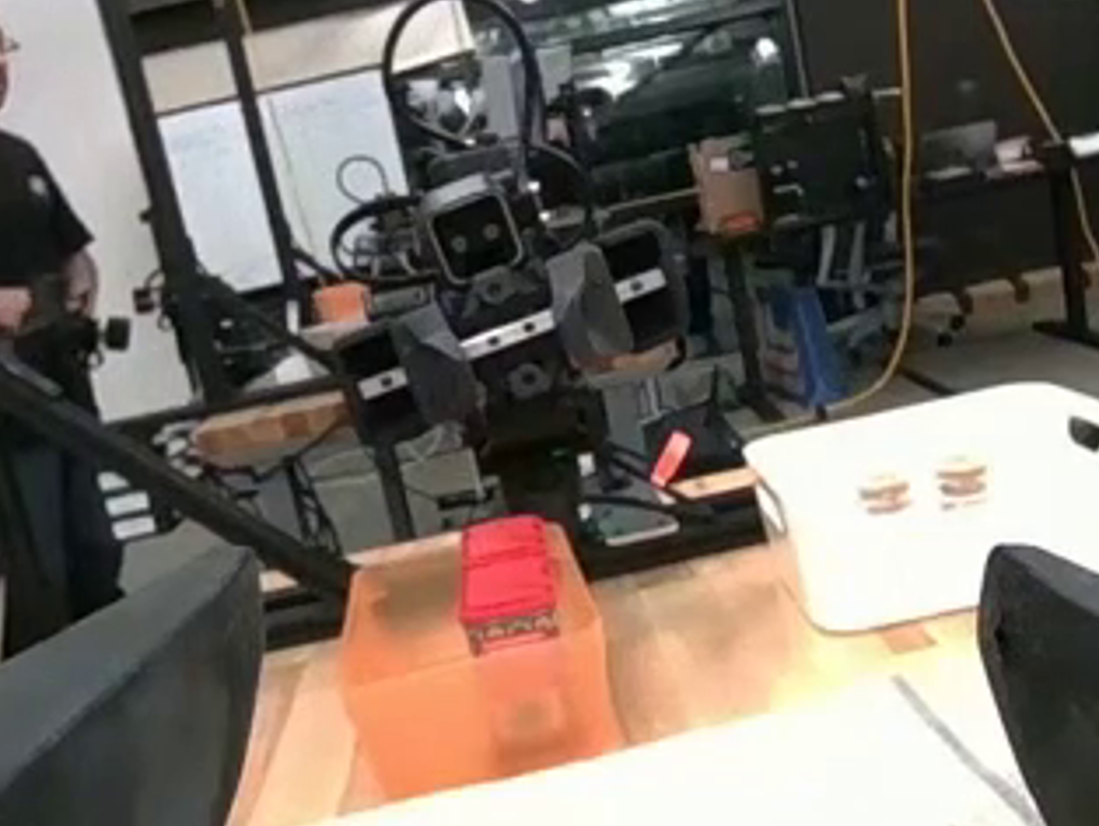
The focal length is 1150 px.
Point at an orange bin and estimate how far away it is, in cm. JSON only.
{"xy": [463, 719], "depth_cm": 52.3}
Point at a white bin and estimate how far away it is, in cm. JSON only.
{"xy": [939, 477], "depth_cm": 64.7}
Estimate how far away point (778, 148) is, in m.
3.718
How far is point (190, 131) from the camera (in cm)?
346.9
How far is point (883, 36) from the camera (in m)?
4.286
